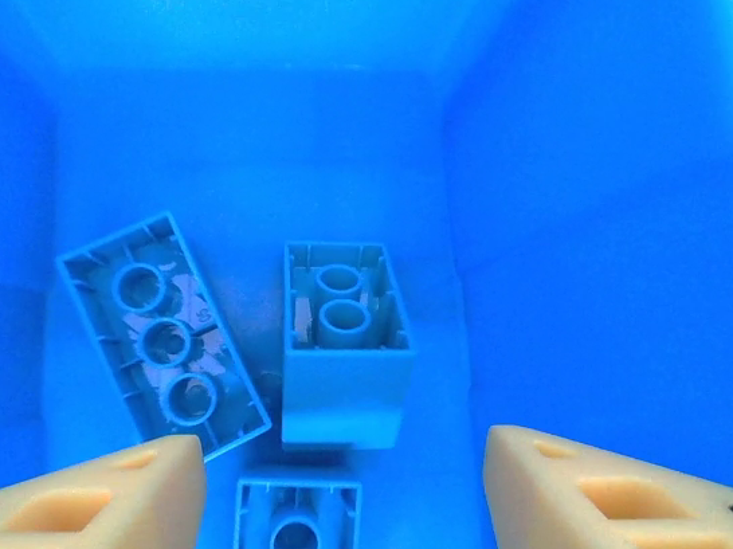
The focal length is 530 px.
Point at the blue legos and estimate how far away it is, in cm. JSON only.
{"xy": [343, 351], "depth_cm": 12.6}
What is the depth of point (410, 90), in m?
0.180
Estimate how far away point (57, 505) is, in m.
0.070
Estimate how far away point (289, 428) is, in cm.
13.7
